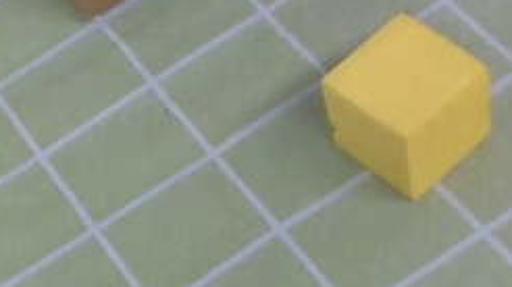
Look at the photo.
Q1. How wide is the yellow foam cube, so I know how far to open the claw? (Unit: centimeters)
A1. 4.8

